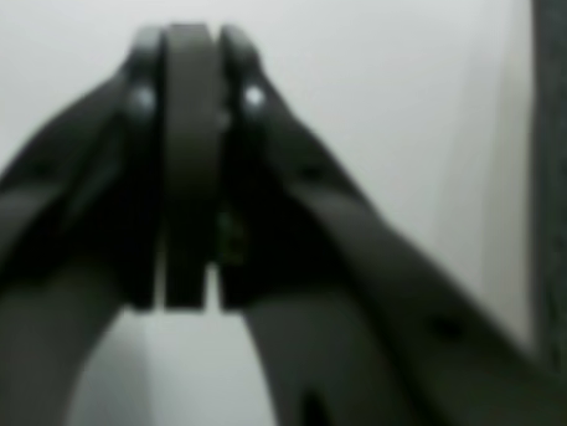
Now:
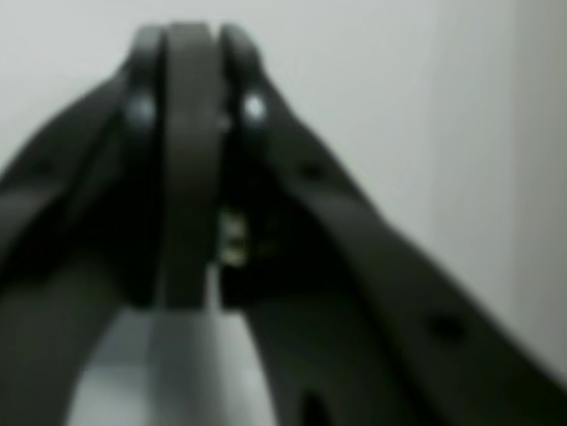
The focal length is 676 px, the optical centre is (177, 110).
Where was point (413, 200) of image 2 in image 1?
hidden
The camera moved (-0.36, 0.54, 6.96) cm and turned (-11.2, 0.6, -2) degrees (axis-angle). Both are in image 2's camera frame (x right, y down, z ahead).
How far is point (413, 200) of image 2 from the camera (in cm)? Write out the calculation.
Match in image 1: hidden, so can't triangulate
Estimated depth ~ 13.1 cm
